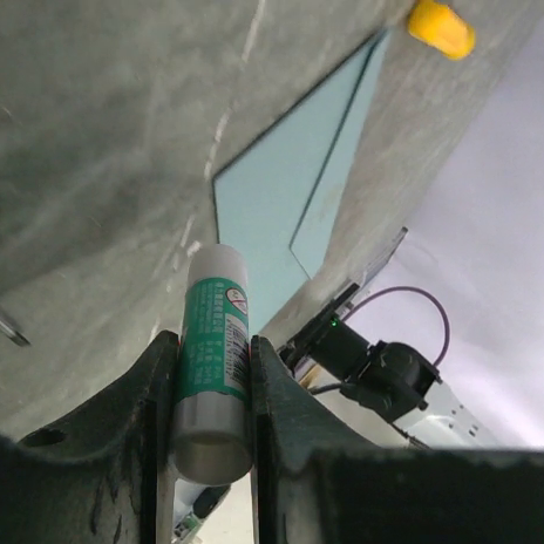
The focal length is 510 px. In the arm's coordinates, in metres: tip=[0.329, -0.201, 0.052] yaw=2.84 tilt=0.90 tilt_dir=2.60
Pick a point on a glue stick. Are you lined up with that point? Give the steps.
Glue stick: at (211, 440)
Going straight down, the gripper lands at: (113, 260)
Gap right in the image ≈ -0.026 m (measured in the arm's xy plane; from this camera angle, the point appears right of the landing spot)
Gap up in the image ≈ 0.029 m (measured in the arm's xy plane; from this camera angle, the point appears below the landing spot)
Image right, in the arm's axes = (cos(yaw), sin(yaw)) = (cos(2.84), sin(2.84)) = (-0.955, 0.297)
Image up, in the arm's axes = (-sin(yaw), cos(yaw)) = (-0.297, -0.955)
Move = gap right * image right + gap up * image up = -0.026 * (-0.955, 0.297) + 0.029 * (-0.297, -0.955) = (0.016, -0.035) m
Goal = tip + move = (0.329, -0.201) + (0.016, -0.035) = (0.345, -0.236) m
Length of the move = sqrt(0.016^2 + (-0.035)^2) = 0.038 m
Lined up (within 0.02 m)? 0.038 >= 0.02, so no
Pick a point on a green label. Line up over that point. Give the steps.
Green label: at (215, 321)
Going straight down, the gripper lands at: (113, 260)
Gap right in the image ≈ 0.000 m
Gap up in the image ≈ 0.014 m (measured in the arm's xy plane; from this camera angle, the point appears below the landing spot)
Image right, in the arm's axes = (cos(yaw), sin(yaw)) = (cos(2.84), sin(2.84)) = (-0.955, 0.297)
Image up, in the arm's axes = (-sin(yaw), cos(yaw)) = (-0.297, -0.955)
Move = gap right * image right + gap up * image up = 0.000 * (-0.955, 0.297) + 0.014 * (-0.297, -0.955) = (-0.004, -0.013) m
Goal = tip + move = (0.329, -0.201) + (-0.004, -0.013) = (0.325, -0.214) m
Length of the move = sqrt((-0.004)^2 + (-0.013)^2) = 0.014 m
Lined up before moving (within 0.02 m)? 0.014 < 0.02, so yes
